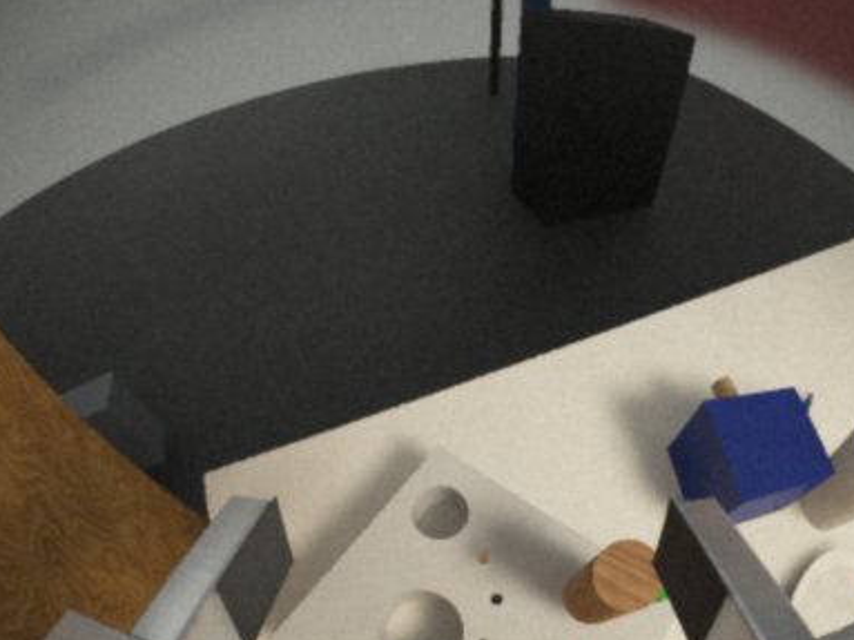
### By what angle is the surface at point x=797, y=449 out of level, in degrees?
0°

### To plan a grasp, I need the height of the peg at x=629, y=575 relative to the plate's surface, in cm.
6.6 centimetres

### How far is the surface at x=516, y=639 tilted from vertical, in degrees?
90°

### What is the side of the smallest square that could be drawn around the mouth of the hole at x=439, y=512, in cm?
3.6 centimetres

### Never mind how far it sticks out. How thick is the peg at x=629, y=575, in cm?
3.5 centimetres

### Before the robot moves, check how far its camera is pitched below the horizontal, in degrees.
46°

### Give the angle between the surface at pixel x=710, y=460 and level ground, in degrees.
90°

